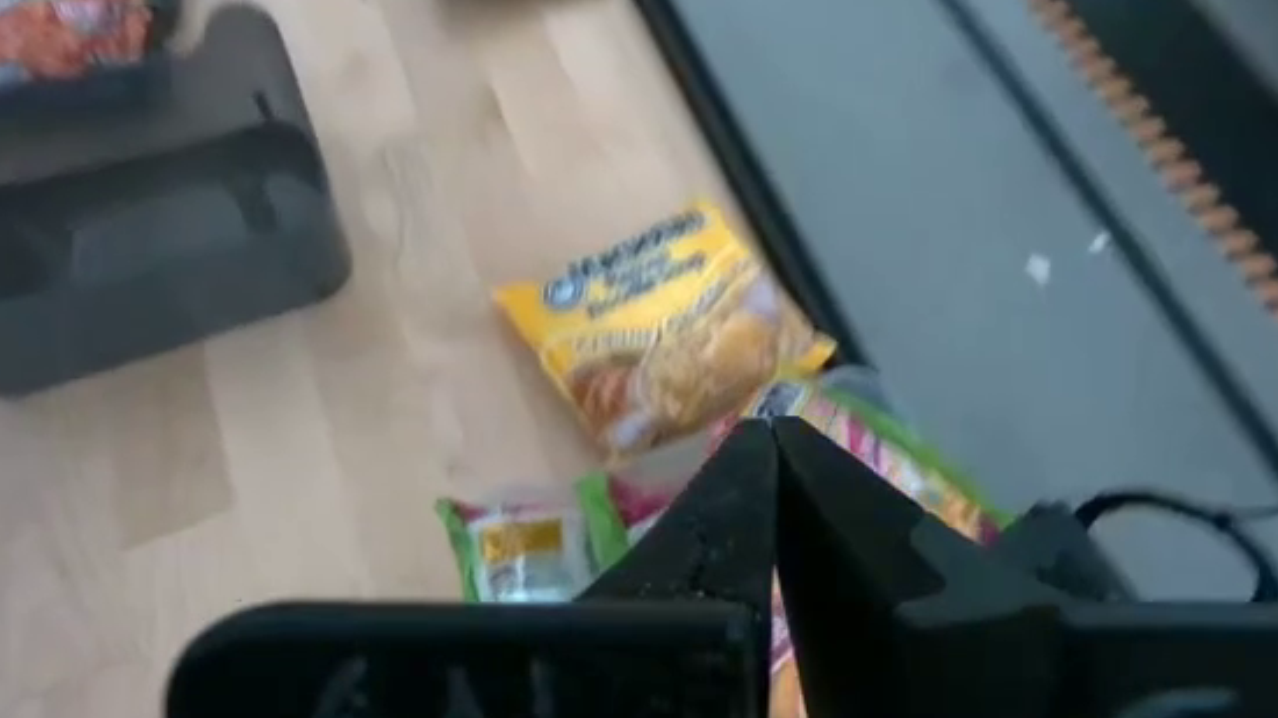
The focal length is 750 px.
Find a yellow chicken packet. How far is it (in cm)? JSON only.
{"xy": [665, 326], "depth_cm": 37.8}
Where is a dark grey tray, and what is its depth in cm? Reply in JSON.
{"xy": [147, 233], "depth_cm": 39.3}
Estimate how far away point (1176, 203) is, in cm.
165.2
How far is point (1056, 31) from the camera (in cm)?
182.6
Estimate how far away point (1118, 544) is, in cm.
126.3
